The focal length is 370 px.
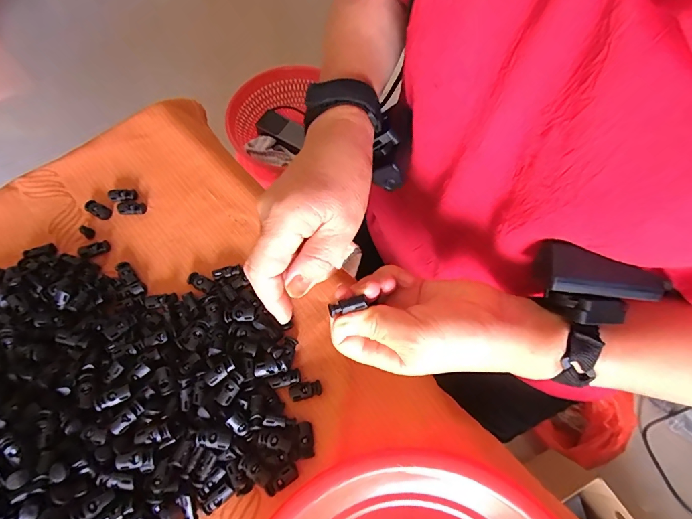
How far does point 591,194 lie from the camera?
20.3 cm

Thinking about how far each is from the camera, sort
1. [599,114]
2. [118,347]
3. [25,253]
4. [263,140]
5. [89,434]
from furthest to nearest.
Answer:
[263,140]
[25,253]
[118,347]
[89,434]
[599,114]

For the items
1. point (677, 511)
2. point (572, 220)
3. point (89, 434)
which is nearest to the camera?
point (572, 220)

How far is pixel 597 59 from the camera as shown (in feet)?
0.559

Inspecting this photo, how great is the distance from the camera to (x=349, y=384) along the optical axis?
0.333 meters

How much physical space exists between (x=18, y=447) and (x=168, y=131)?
33.7 cm

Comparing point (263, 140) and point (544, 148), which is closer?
point (544, 148)

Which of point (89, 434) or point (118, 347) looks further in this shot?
point (118, 347)

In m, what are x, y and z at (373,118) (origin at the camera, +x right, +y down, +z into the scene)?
(0.021, -0.109, 0.288)

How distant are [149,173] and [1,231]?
15.8 centimetres

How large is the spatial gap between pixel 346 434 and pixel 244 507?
9.8cm

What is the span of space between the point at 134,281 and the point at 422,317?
11.12 inches

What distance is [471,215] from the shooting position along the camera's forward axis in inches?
11.76

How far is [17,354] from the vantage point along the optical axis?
30.8cm

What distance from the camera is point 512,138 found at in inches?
9.39

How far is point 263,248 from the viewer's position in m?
0.233

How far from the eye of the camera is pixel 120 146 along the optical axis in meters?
0.436

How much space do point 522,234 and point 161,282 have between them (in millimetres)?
327

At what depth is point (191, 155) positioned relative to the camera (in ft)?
1.416

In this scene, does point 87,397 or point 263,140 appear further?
point 263,140

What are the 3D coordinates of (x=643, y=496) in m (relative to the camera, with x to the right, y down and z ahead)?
(0.760, 0.606, 0.959)

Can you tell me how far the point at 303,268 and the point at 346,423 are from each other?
151 millimetres

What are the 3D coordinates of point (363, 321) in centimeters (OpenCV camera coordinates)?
(1.2, 4.3, 25.9)
